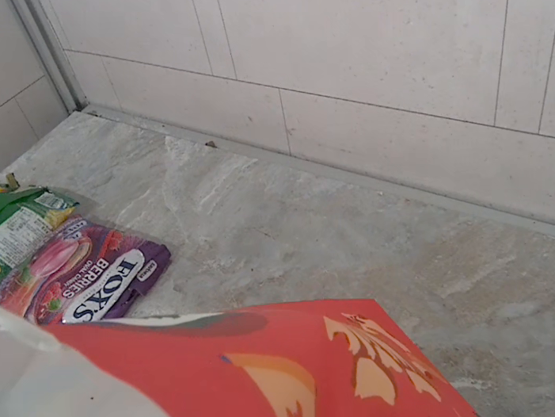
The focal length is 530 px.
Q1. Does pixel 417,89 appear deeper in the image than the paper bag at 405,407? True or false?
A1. true

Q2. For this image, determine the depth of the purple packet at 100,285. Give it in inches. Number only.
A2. 21.0

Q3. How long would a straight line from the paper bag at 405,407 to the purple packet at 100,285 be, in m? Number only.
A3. 0.438

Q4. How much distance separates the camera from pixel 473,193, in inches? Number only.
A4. 21.8

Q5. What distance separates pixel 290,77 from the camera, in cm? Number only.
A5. 60.0

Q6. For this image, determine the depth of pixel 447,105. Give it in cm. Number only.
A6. 50.9

